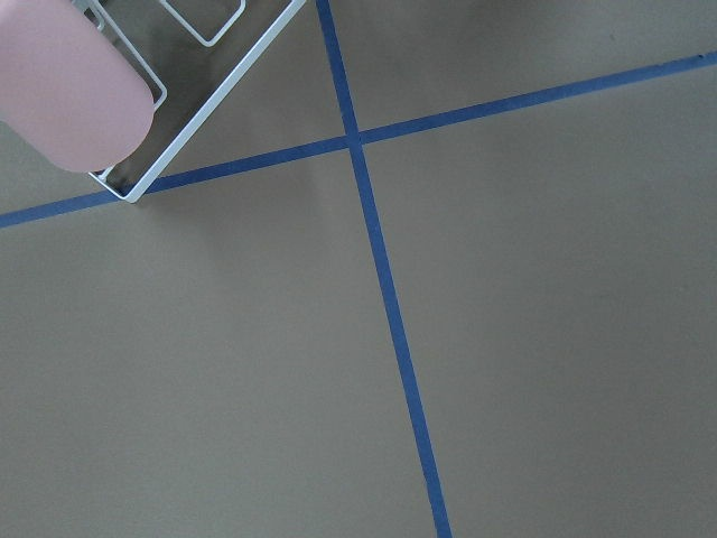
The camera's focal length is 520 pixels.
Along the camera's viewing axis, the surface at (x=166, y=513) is 0.37 m out.
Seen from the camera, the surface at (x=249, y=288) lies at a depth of 0.38 m.
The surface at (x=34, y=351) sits 0.38 m from the camera.
